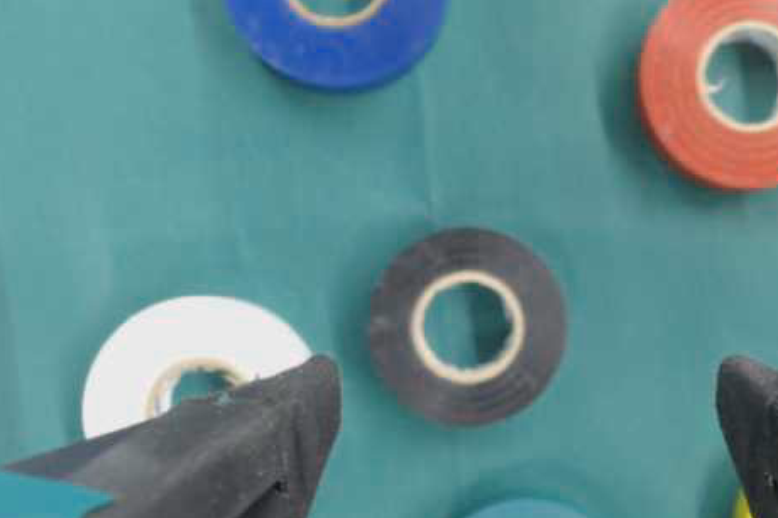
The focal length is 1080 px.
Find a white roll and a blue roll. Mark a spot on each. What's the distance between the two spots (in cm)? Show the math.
White roll: pixel (230, 337), depth ≈ 36.0 cm
Blue roll: pixel (361, 49), depth ≈ 36.0 cm
Offset in the image plane ≈ 10.6 cm
Depth offset = 36.0 - 36.0 = 0.0 cm
Distance = √(offset in the image plane² + depth offset²) = √(10.6² + 0.0²) = 10.6 cm
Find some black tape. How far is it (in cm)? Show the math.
Pixel: (455, 249)
Opposite edges: (369, 326), (565, 326)
Size in the image = 565 - 369 = 196 px
True size ≈ 6.7 cm
Depth = focal length · true size / size in the image = 1080 · 6.7 / 196 = 36.9 cm
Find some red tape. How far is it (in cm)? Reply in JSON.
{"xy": [767, 7], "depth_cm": 36.8}
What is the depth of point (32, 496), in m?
0.103
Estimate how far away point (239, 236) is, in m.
0.377
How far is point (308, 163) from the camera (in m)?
0.378
